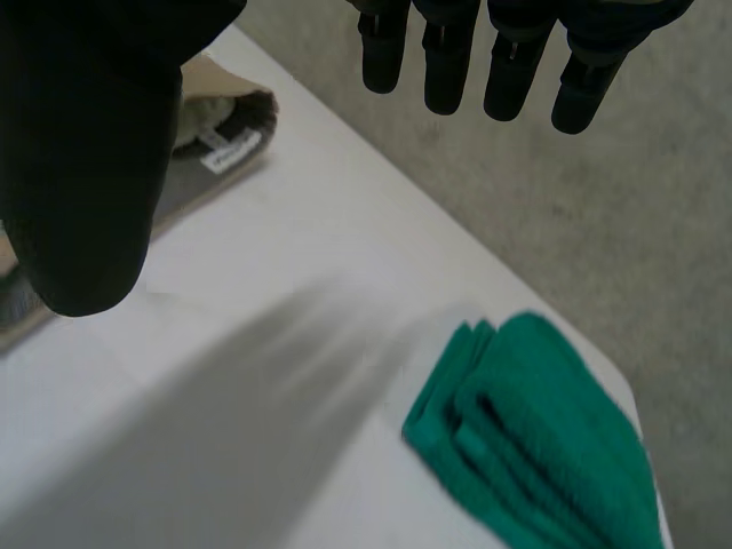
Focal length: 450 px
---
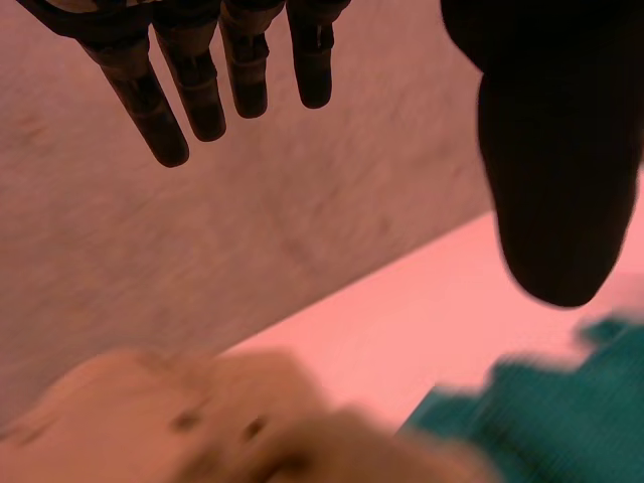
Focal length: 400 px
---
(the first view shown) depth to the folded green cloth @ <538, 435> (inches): 10.3
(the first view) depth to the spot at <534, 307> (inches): 24.0
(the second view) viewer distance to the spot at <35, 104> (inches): 20.8
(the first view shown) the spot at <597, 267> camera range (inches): 24.4
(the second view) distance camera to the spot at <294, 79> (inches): 26.2
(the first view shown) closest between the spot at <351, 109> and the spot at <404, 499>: spot at <404, 499>
